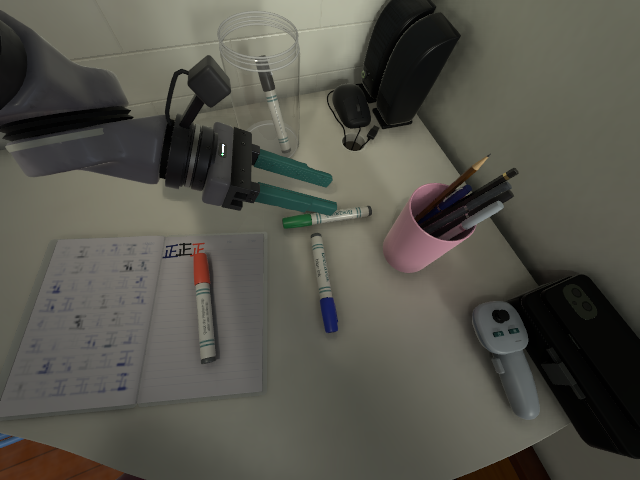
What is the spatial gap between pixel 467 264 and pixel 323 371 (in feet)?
0.873

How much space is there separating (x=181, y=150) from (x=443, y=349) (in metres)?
0.381

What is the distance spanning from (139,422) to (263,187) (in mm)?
294

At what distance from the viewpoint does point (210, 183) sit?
246 millimetres

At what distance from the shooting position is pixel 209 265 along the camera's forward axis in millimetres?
377

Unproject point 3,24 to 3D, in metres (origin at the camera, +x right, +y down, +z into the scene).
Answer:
(-0.176, -0.120, 0.150)

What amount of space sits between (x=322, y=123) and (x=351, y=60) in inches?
5.40

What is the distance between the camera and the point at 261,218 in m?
0.418

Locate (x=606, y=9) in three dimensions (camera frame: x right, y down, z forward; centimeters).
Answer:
(28.8, -23.1, 27.0)

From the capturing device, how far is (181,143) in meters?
0.232

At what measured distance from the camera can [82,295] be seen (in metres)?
0.344

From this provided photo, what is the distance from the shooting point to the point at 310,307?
1.201 feet

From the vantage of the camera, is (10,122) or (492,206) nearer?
(10,122)

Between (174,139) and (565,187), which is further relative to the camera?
(565,187)

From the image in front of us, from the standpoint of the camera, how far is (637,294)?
1.029 feet

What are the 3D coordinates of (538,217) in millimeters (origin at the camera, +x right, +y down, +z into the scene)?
(321, -33, 395)

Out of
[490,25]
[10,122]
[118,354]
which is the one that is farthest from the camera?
[490,25]

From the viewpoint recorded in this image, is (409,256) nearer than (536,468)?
Yes

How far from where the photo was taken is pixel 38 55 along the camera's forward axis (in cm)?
15.9

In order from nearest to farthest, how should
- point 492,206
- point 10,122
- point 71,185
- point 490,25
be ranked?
point 10,122 → point 492,206 → point 490,25 → point 71,185

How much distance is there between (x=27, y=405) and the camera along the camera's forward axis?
0.957 feet

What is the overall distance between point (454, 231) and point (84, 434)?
18.29 inches

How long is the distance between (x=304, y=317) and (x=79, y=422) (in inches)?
10.57
